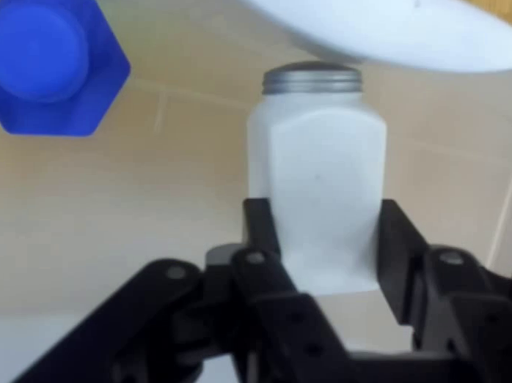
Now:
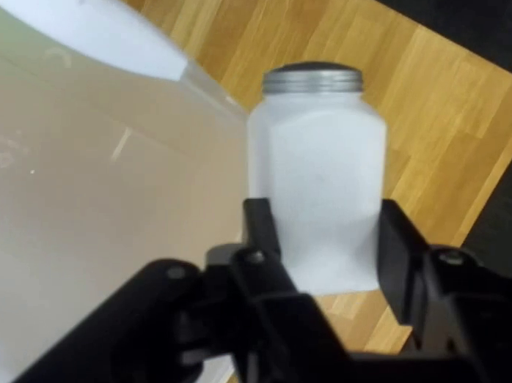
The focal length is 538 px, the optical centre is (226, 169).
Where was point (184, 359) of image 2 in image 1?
on the gripper
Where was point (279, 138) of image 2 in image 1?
moved
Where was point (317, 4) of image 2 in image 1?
out of view
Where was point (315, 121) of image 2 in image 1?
moved
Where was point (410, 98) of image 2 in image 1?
out of view
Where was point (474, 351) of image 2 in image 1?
on the gripper
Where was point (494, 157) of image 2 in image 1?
out of view
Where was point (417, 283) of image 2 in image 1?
on the gripper
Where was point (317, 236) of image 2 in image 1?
moved
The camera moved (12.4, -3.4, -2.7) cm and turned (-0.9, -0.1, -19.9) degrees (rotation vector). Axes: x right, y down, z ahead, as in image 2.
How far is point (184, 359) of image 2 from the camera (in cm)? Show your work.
Match in image 1: it moves with the camera, so can't triangulate
Depth by eye ≈ 11.9 cm
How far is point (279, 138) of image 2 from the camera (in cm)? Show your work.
Match in image 1: it moved, so can't triangulate
Depth by eye ≈ 15.4 cm
